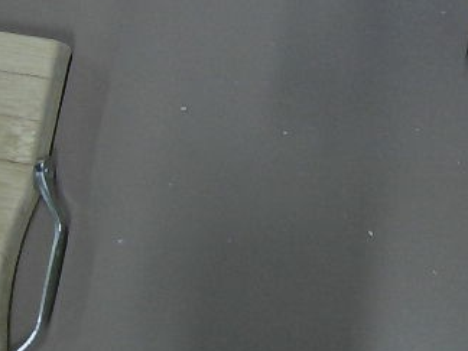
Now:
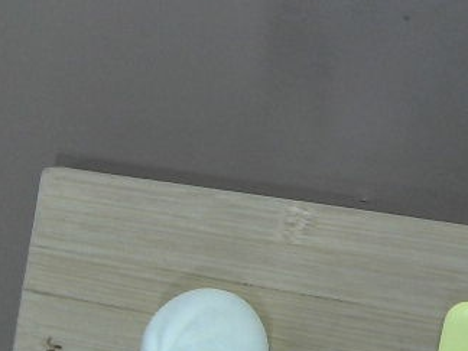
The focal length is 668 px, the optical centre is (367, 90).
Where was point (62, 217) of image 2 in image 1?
out of view
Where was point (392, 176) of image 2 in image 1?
out of view
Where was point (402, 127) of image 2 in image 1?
out of view
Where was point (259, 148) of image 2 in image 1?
out of view
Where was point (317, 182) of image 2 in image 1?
out of view
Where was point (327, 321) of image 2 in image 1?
out of view
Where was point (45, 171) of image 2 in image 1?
out of view
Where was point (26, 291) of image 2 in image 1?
out of view
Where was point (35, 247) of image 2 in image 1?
out of view
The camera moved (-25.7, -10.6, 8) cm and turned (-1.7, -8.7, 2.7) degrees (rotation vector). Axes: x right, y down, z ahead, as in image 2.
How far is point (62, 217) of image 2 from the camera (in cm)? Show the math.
Same point in image 1: out of view, so can't triangulate
Estimated depth ≈ 35.1 cm
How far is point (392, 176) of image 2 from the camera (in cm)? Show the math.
Same point in image 1: out of view, so can't triangulate
Estimated depth ≈ 33.6 cm
